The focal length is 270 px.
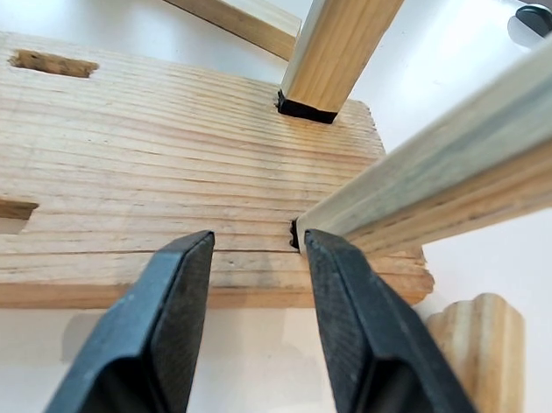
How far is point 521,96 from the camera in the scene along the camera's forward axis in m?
0.050

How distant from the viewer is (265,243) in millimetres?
117

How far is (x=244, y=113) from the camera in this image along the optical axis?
0.157 metres

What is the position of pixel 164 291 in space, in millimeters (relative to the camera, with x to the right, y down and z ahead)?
(-26, 20, 61)

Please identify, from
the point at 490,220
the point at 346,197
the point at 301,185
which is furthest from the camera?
the point at 301,185

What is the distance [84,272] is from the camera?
0.297 feet

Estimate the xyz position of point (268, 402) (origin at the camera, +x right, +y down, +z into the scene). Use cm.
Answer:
(-0.3, 7.9, 10.3)

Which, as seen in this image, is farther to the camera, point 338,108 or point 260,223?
point 338,108

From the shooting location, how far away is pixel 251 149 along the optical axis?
0.144m

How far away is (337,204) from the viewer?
0.329 ft

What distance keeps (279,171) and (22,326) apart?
12.5 centimetres

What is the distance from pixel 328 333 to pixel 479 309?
8.1 centimetres

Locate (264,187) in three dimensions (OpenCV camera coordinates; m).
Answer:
(-0.006, -0.009, 0.133)

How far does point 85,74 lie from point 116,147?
6.0cm

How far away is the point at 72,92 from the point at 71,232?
0.078 m

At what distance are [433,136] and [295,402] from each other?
0.109 metres

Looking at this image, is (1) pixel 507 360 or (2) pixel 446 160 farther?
(1) pixel 507 360

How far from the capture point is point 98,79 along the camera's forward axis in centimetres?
14.1

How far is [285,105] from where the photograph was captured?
159 mm

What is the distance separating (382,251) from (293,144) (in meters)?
0.087

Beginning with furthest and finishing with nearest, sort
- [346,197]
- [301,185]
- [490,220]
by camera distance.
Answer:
[301,185] > [346,197] > [490,220]

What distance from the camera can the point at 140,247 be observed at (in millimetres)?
101
